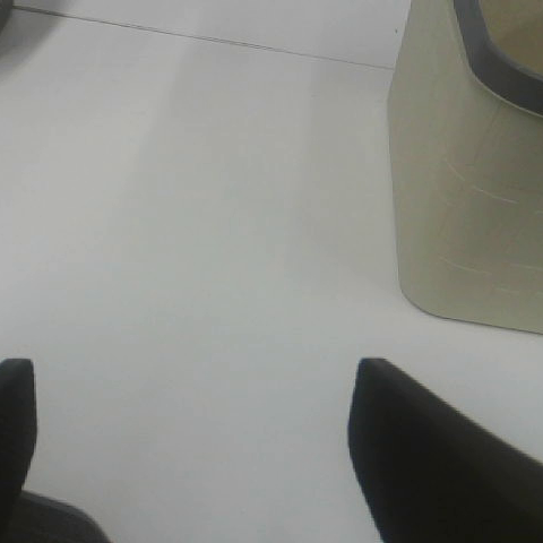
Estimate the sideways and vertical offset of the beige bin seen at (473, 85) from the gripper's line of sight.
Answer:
That's 12.4 centimetres right and 5.1 centimetres up.
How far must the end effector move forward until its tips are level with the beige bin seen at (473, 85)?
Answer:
15.2 centimetres from the fingertips.
